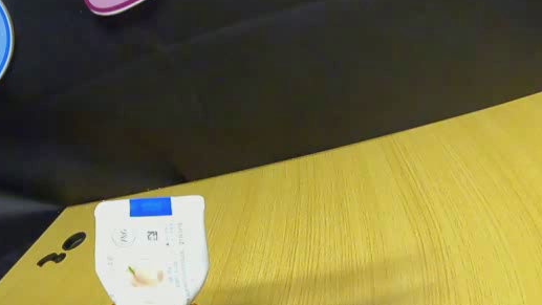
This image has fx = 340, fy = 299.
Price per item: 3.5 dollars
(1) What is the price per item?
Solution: The price per item is 3.5 dollars.
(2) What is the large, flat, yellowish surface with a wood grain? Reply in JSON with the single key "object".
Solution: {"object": "table"}
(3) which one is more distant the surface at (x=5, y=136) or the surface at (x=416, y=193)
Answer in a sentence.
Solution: The surface at (x=5, y=136) is the more distant one.
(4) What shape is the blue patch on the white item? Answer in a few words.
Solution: A small rectangle
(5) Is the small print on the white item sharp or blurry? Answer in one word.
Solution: Blurry
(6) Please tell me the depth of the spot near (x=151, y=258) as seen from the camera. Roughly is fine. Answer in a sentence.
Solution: The camera is 114 mm from the spot near (x=151, y=258).
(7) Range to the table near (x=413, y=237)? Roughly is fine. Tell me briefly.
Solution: 309 mm, roughly.
